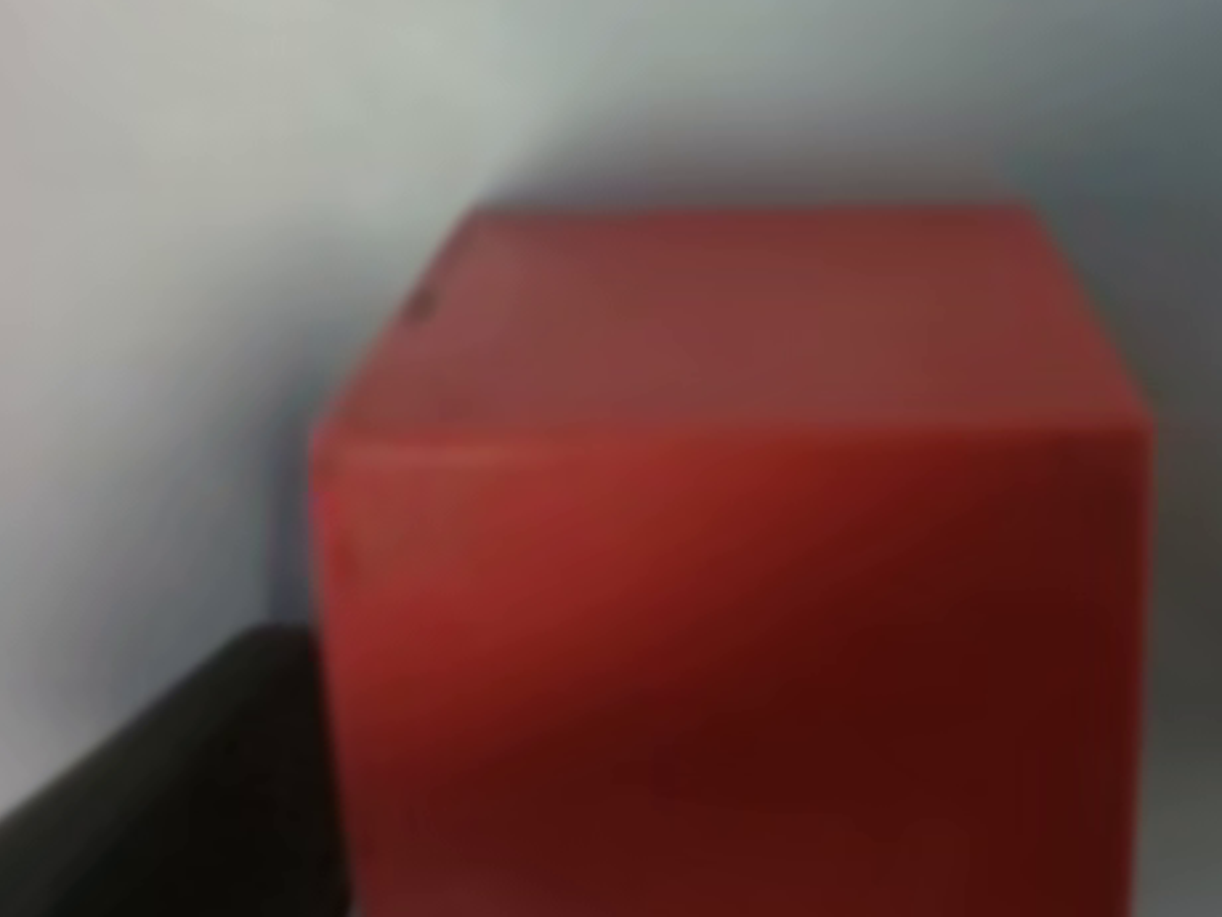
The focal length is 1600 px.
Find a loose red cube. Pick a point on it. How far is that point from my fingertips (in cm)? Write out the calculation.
Where the fingertips would meet: pixel (875, 699), depth: about 12.0 cm
Loose red cube: pixel (729, 548), depth: about 8.6 cm
Ahead = object depth - fingertip depth = 8.6 - 12.0 = -3.4 cm
Right of the fingertips: about -0.9 cm
Down from the fingertips: about -1.7 cm
Straight-line distance = sqrt(ahead^2 + right^2 + down^2) = sqrt((-3.4)^2 + (-0.9)^2 + (-1.7)^2) = 3.9 cm
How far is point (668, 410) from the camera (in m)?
0.086
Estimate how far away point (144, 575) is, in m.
0.114
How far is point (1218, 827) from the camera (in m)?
0.122
